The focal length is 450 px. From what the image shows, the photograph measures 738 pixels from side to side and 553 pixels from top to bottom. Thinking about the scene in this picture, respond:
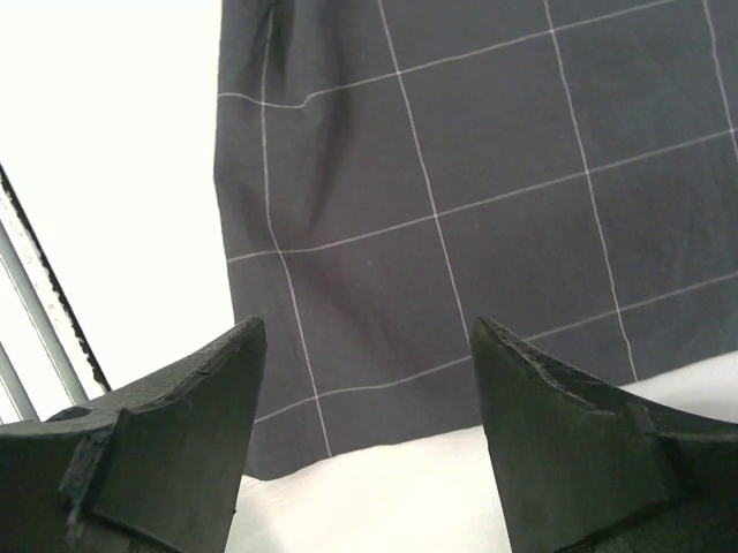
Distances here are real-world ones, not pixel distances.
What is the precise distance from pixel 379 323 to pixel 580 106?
0.578ft

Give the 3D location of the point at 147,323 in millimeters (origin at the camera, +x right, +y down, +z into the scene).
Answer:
(-129, 27, 257)

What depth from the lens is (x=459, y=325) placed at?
267mm

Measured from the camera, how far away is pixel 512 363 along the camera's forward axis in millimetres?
107

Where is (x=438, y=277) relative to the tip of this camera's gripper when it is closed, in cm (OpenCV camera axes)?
(4.1, -1.6, 11.6)

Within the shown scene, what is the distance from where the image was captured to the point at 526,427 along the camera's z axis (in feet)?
0.32

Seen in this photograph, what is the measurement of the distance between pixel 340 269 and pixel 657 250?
0.636 ft

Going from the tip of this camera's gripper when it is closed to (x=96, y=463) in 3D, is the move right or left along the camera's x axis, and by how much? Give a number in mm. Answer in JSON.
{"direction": "left", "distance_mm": 34}

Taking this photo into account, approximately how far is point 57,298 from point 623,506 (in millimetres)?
287

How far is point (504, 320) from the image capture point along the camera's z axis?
269 mm

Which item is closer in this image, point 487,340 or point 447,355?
point 487,340

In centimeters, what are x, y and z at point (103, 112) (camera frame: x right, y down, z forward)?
(-15.2, -9.2, 25.1)

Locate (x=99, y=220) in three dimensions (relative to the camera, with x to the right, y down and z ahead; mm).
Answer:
(-155, -32, 253)

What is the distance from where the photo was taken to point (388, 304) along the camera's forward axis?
264mm

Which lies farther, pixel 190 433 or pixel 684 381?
pixel 684 381

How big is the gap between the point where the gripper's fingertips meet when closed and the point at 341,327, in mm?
115

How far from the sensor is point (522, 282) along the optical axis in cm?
26.9

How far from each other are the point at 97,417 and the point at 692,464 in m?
0.08

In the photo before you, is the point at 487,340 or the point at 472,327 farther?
the point at 472,327

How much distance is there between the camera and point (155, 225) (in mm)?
255

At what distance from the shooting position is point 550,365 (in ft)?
0.33

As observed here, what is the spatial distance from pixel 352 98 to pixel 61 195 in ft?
0.57

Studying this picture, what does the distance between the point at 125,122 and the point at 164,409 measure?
0.23 meters

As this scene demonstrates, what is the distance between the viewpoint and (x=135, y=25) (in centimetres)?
25.0

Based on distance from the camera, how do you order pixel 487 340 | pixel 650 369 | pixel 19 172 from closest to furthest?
pixel 487 340, pixel 19 172, pixel 650 369

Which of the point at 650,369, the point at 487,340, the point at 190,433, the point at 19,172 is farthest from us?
the point at 650,369

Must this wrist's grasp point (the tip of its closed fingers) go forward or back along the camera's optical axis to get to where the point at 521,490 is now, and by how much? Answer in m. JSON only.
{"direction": "back", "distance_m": 0.048}
